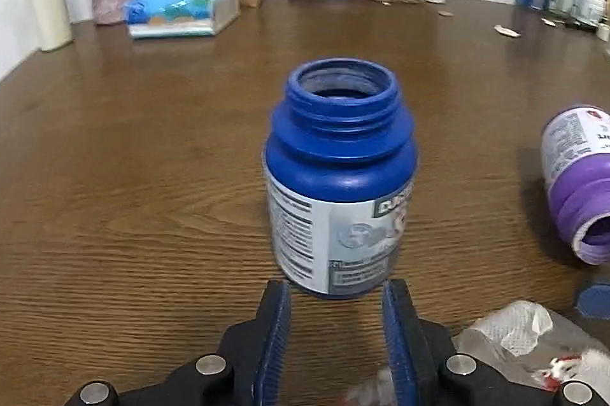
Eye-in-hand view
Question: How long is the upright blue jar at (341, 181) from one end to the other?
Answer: Approx. 0.104m.

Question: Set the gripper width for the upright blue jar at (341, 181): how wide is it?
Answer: Approx. 0.058m.

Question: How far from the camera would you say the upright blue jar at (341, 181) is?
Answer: Approx. 0.138m.

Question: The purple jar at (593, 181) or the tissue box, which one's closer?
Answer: The purple jar.

